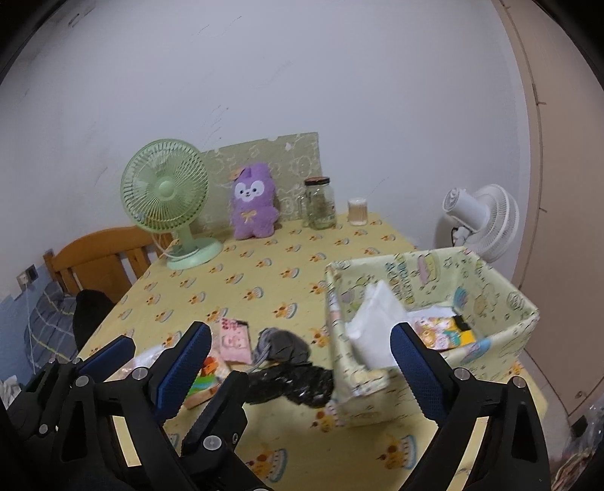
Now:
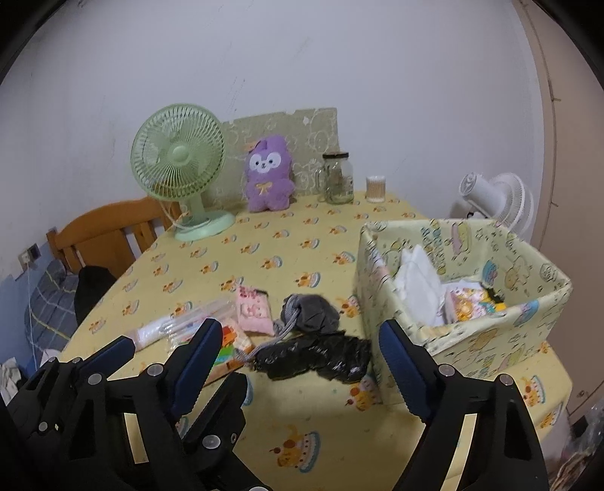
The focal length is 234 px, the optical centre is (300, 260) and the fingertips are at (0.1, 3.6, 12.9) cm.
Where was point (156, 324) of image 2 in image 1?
[150, 353]
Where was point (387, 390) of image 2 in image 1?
[347, 415]
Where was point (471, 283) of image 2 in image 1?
[442, 309]
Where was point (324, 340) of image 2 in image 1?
[291, 371]
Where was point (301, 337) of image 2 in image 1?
[271, 368]
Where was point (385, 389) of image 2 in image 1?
[346, 414]
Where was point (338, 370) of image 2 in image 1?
[303, 397]
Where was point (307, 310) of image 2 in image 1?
[276, 344]
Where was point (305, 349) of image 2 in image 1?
[273, 379]
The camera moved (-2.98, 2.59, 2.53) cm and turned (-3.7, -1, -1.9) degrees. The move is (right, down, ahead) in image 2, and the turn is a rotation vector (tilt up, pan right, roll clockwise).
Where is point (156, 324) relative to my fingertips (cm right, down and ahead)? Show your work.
In image 1: (150, 353)
Lens distortion: too large to triangulate
Depth ≈ 25.1 cm
Right of the camera ≈ -18.5 cm
Down from the camera ≈ 8.3 cm
From the fingertips = (right, down, depth) - fingertips = (-18.5, 8.3, 25.1) - (0.1, 3.6, 12.9) = (-18.6, 4.7, 12.2) cm
Between the fingers? no
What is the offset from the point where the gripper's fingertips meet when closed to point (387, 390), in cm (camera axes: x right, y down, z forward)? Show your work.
In image 1: (347, 415)
Lens distortion: too large to triangulate
Depth ≈ 15.2 cm
Right of the camera ≈ 6.8 cm
Down from the camera ≈ 10.2 cm
From the fingertips = (right, down, depth) - fingertips = (6.8, 10.2, 15.2) - (0.1, 3.6, 12.9) = (6.7, 6.6, 2.3) cm
Between the fingers? no
